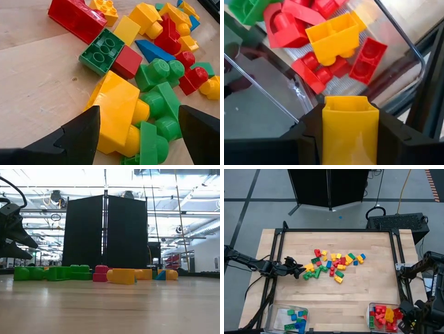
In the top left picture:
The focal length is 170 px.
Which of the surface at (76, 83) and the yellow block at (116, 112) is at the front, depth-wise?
yellow block at (116, 112)
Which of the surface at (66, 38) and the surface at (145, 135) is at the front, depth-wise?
surface at (145, 135)
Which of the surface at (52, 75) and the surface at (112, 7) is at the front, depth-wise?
surface at (52, 75)
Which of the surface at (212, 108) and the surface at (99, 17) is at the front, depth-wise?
surface at (99, 17)
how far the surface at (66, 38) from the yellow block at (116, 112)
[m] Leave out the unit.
0.113
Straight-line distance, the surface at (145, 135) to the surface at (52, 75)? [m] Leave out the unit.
0.106
